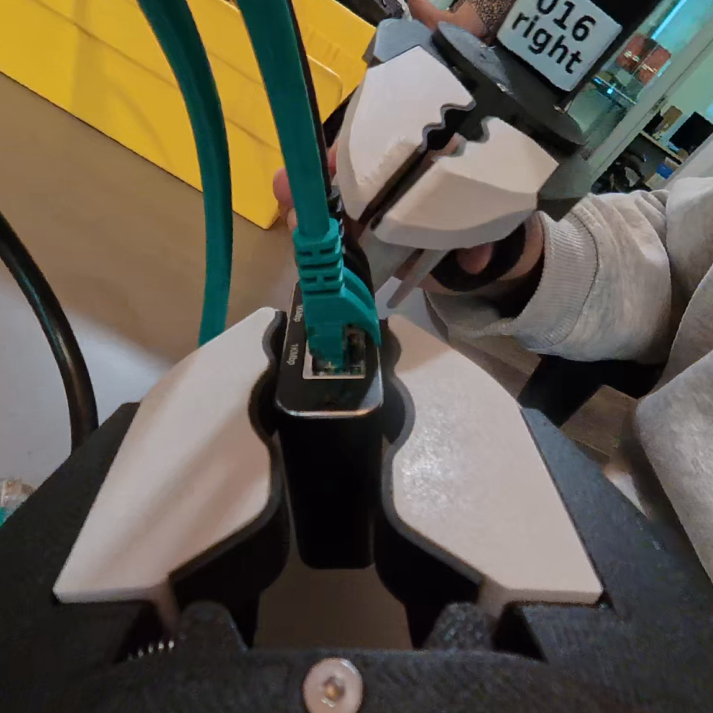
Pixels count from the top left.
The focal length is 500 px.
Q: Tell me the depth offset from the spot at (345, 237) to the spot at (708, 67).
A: The depth offset of the spot at (708, 67) relative to the spot at (345, 237) is 3502 mm.
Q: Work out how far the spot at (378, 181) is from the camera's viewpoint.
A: The camera is separated from the spot at (378, 181) by 115 mm.
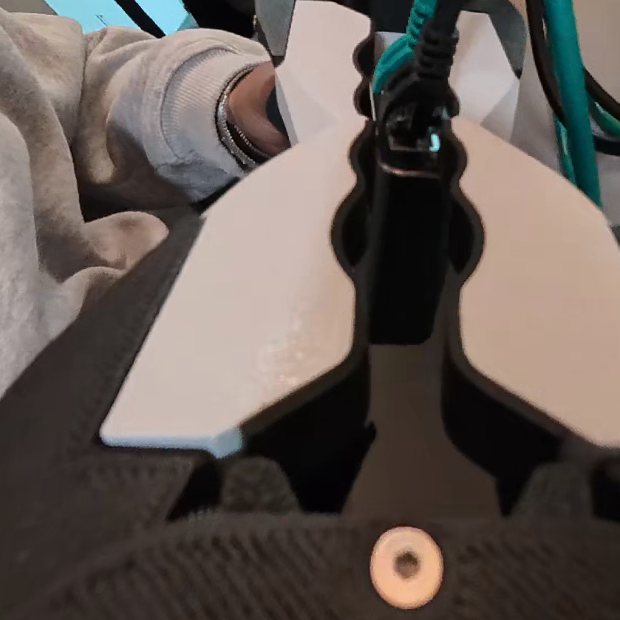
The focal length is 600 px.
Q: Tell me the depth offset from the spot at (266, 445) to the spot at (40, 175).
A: The depth offset of the spot at (40, 175) relative to the spot at (266, 445) is 256 mm.
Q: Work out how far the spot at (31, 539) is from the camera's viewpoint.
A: The camera is separated from the spot at (31, 539) by 68 mm.
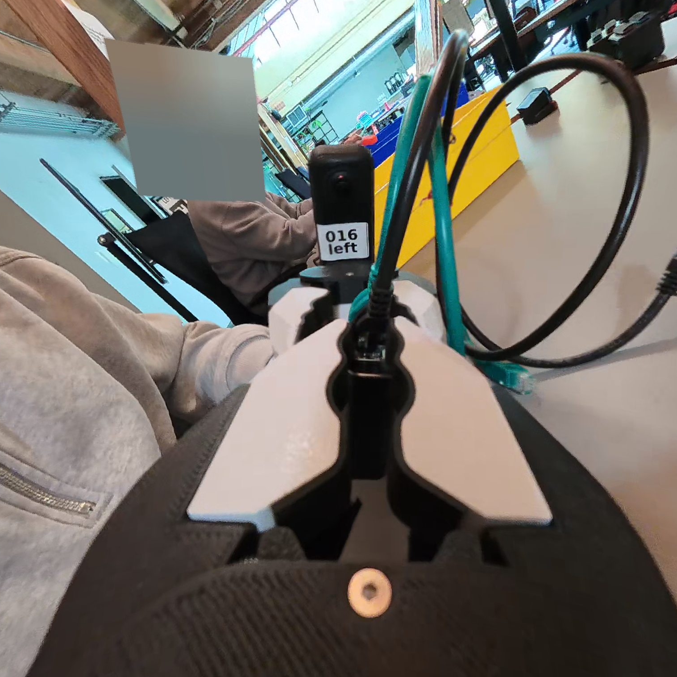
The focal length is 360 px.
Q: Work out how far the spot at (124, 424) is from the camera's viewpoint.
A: The camera is separated from the spot at (124, 424) by 323 mm.
